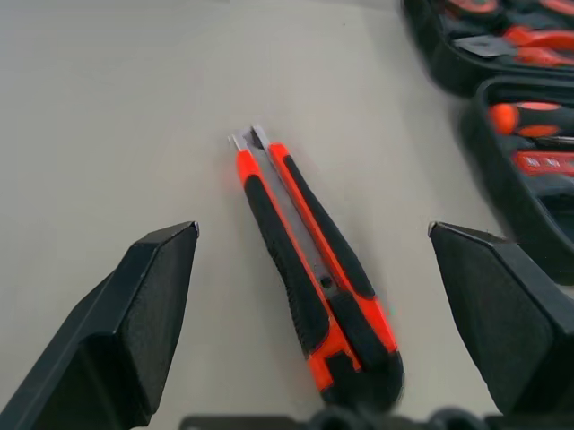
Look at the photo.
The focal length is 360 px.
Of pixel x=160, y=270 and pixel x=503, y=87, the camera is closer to pixel x=160, y=270.
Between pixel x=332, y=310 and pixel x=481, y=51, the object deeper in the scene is pixel x=481, y=51.
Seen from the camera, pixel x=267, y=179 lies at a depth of 18.1 cm.
